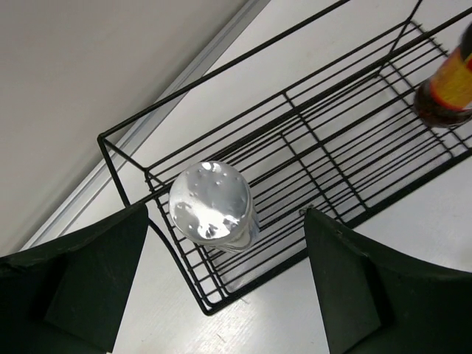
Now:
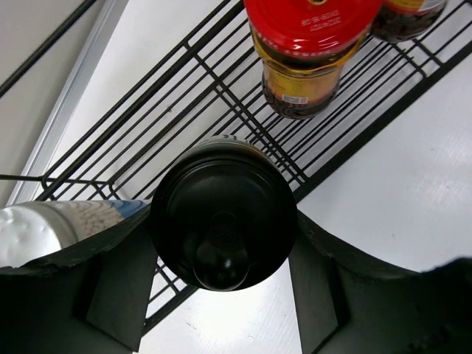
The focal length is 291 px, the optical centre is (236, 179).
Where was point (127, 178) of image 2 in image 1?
hidden
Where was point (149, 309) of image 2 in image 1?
[184, 315]
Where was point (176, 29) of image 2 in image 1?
[255, 84]
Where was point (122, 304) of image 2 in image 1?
on the gripper
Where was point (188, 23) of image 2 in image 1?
[266, 82]
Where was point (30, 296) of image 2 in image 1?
on the gripper
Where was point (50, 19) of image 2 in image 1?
[163, 57]
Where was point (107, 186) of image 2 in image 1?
hidden
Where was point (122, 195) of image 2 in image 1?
hidden
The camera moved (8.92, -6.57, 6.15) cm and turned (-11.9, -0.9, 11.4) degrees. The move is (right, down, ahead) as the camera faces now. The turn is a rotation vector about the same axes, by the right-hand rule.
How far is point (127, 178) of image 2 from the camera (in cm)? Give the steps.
Match in image 1: hidden, so can't triangulate
Depth by eye: about 44.0 cm
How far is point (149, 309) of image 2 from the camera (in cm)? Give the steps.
Match in image 1: (184, 315)
Lens distortion: small
Corrected for the turn = (184, 315) rotated by (11.9, 0.9, -11.4) degrees = (212, 254)
Disparity in x = 212 - 149 = 63 px
Pixels from centre = 212 - 236 = -24 px
Depth = (focal length * move right - pixels from centre * move ahead) / disparity = (291 * 8.92 - (-24) * 6.15) / 63 = (2595.72 - (-147.6)) / 63 = 2743.32 / 63 = 43.5 cm
